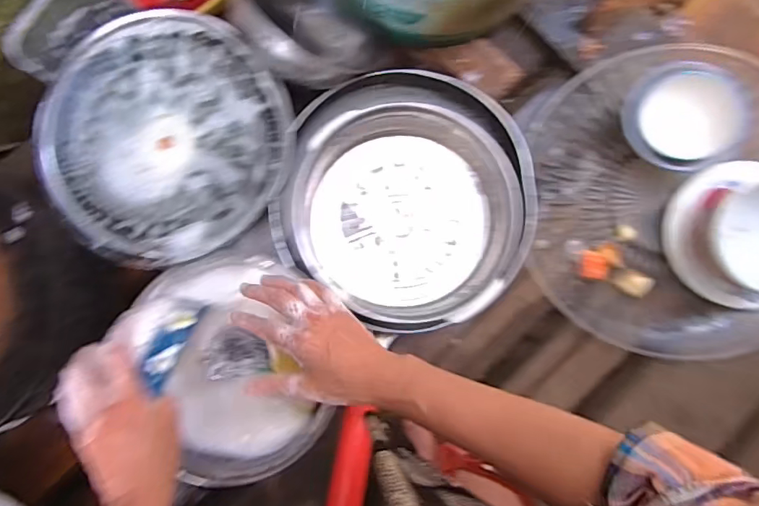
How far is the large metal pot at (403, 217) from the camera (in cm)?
55.7
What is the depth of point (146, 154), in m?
0.505
